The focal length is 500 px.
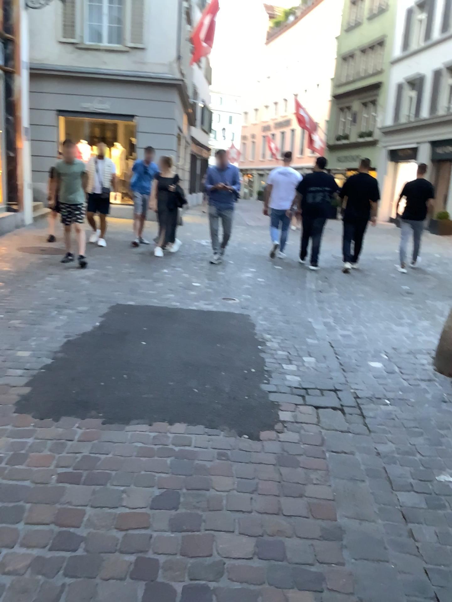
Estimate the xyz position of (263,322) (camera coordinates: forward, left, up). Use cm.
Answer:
(450, -34, -25)

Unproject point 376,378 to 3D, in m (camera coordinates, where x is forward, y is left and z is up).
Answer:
(3.36, -1.01, -0.56)

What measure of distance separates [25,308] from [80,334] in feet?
2.90

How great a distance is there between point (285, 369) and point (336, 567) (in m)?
1.78

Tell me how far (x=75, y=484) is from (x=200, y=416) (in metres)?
0.82

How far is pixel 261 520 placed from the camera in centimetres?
189

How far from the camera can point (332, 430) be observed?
8.63ft

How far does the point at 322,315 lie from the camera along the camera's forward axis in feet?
15.9

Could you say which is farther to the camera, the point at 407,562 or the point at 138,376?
the point at 138,376

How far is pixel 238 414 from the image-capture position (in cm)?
273

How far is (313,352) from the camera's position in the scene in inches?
150

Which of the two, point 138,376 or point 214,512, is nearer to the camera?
point 214,512

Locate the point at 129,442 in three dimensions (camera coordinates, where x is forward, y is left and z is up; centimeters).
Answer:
(235, 45, -69)

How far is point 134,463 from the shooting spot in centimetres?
218

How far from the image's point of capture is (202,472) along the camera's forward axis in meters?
2.15

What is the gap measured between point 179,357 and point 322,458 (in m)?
1.40

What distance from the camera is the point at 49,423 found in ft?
8.13

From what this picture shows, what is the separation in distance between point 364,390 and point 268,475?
1219mm

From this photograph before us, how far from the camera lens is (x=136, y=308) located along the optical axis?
4.60 metres

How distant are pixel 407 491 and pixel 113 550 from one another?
1.25 meters
